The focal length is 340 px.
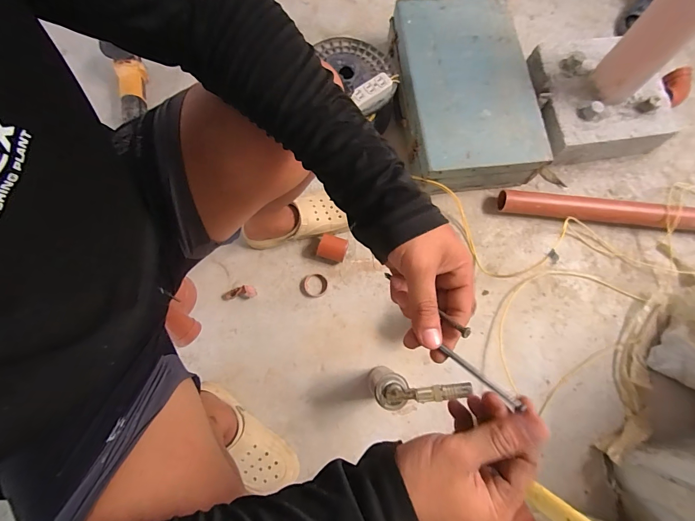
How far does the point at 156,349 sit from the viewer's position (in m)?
0.458

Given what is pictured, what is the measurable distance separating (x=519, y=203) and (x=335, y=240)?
1.544ft

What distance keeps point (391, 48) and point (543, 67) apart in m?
0.400

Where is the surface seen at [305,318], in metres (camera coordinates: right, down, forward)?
(-0.100, 0.140, 0.809)

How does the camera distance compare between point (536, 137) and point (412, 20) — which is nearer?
point (536, 137)

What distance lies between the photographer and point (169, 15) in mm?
259

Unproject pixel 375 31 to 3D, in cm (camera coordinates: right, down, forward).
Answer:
(8.7, -71.0, 104.6)

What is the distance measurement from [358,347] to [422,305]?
0.559m

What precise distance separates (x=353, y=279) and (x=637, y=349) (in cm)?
69.1

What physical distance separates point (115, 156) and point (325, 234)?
477 mm

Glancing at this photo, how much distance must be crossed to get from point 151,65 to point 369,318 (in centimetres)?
89.0

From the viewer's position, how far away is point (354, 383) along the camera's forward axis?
773mm

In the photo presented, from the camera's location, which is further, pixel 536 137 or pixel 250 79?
pixel 536 137

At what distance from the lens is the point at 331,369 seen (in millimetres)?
780

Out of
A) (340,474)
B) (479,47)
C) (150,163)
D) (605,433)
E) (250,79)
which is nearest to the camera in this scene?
(340,474)

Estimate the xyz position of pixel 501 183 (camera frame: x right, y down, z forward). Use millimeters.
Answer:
(397, -198, 872)

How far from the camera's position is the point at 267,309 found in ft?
2.652

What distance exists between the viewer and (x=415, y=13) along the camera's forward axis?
34.40 inches

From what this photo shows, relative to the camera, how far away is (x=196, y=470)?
0.351 meters

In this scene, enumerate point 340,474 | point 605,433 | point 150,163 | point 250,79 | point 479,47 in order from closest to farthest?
point 340,474
point 250,79
point 150,163
point 605,433
point 479,47

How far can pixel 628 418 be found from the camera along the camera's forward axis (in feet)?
2.483

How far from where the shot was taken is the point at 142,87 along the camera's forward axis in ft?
2.968

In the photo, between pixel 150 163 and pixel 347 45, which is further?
pixel 347 45
